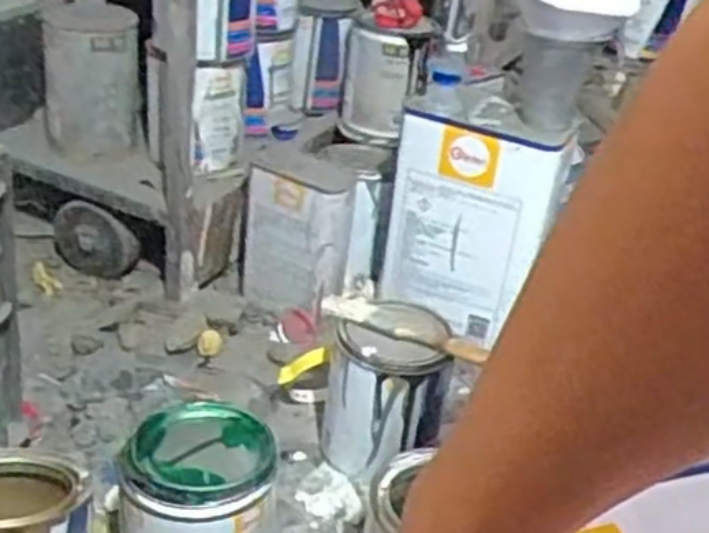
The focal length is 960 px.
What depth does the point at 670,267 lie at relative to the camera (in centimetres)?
24.1

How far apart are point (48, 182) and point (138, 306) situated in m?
0.165

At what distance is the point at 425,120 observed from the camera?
3.082 feet

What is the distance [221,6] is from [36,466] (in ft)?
1.794

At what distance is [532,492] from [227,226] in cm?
82.4

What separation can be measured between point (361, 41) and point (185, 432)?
61.6 cm

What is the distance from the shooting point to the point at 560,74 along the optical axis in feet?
3.116

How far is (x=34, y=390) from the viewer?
0.909m

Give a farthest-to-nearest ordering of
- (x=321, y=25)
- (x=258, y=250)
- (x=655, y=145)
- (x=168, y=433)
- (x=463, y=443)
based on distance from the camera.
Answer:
(x=321, y=25) > (x=258, y=250) > (x=168, y=433) > (x=463, y=443) > (x=655, y=145)

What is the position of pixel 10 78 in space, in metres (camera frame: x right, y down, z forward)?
(-0.385, -0.210, 1.075)

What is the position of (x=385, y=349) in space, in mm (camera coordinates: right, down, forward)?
(27, 70, 811)

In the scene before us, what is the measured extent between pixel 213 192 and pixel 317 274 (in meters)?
0.149

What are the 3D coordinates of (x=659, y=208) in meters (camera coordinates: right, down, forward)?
(0.076, -0.014, 0.240)

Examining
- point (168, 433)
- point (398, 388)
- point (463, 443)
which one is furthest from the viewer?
point (398, 388)

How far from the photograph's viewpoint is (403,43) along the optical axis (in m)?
1.148

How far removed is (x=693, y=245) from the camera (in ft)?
0.777

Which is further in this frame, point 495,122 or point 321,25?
point 321,25

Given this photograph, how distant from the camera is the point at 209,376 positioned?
3.136 feet

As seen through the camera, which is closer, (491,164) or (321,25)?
(491,164)

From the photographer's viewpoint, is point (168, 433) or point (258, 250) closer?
point (168, 433)

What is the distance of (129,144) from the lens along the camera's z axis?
3.508 feet

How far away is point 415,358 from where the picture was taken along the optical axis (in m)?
0.804
